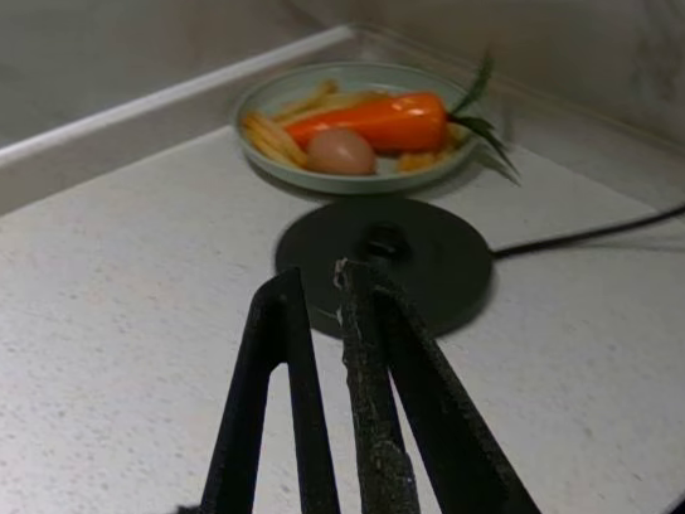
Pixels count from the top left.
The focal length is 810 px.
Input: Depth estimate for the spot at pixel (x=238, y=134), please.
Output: Approximately 0.648 m.
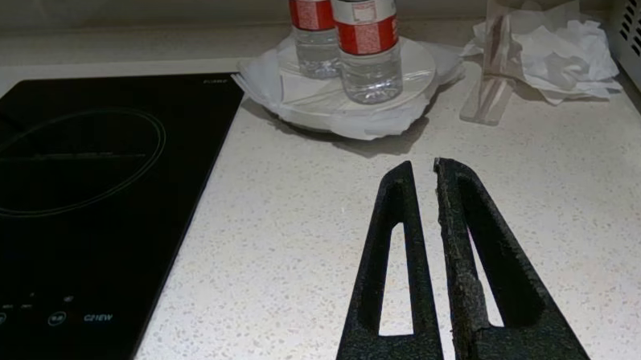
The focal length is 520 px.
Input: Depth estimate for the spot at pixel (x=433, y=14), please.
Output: Approximately 0.706 m.
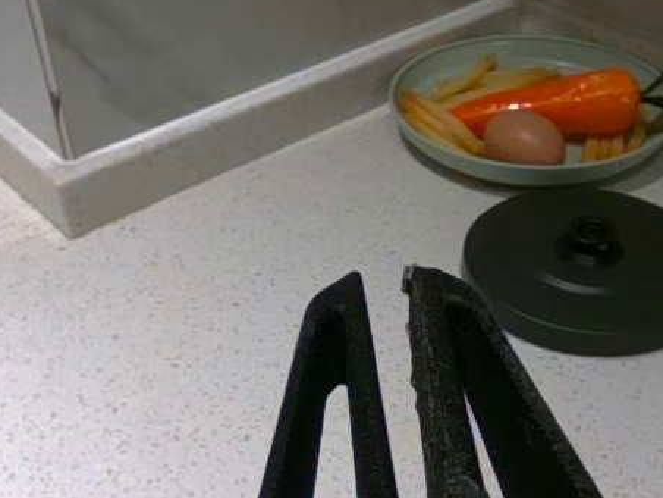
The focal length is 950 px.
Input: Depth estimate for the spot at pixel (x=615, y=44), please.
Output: Approximately 0.738 m.
